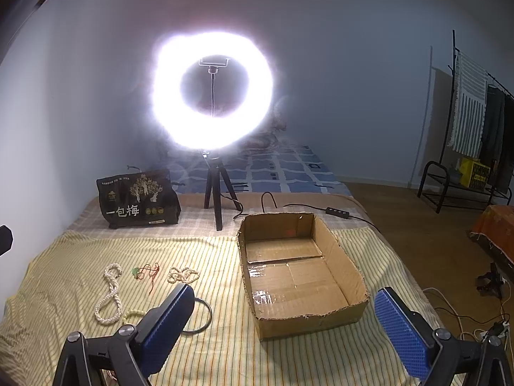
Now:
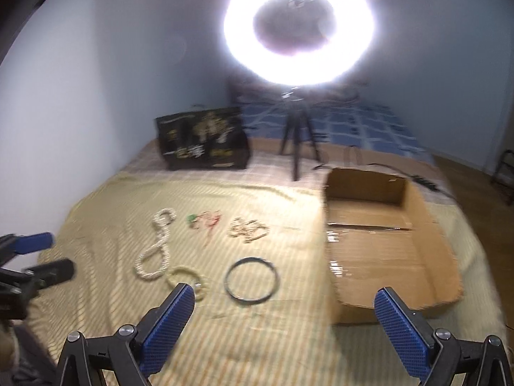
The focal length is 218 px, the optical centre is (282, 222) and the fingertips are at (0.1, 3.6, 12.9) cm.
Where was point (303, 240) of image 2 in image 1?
[228, 279]
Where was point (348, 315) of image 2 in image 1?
[275, 331]
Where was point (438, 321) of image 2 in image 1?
[357, 324]
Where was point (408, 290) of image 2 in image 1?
[323, 305]
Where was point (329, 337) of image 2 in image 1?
[260, 351]
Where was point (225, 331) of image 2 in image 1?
[176, 358]
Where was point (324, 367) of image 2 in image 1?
[261, 375]
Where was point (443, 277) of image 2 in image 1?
[352, 288]
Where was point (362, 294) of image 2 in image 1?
[283, 314]
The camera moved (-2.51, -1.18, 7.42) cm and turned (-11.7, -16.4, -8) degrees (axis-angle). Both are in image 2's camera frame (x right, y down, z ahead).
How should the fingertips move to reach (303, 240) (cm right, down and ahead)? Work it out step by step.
Same point in image 1: (228, 279)
Lens distortion: too large to triangulate
Estimated depth: about 33.7 cm
Right of the camera = (x - centre x) * depth / focal length = (303 - 282) * 33.7 / 218 = 3.2 cm
Down from the camera = (y - centre y) * depth / focal length = (240 - 222) * 33.7 / 218 = 2.8 cm
Offset = (right, down, depth) - fingertips = (3.2, 2.8, 33.7) - (0.1, 3.6, 12.9) = (3.1, -0.8, 20.8) cm
Between the fingers? no
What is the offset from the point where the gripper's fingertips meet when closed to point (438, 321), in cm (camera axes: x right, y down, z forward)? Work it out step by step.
Same point in image 1: (357, 324)
Lens distortion: too large to triangulate
Estimated depth: about 22.0 cm
Right of the camera: about 21.5 cm
Down from the camera: about 13.7 cm
Offset = (right, down, depth) - fingertips = (21.5, 13.7, 22.0) - (0.1, 3.6, 12.9) = (21.4, 10.1, 9.1) cm
Between the fingers? no
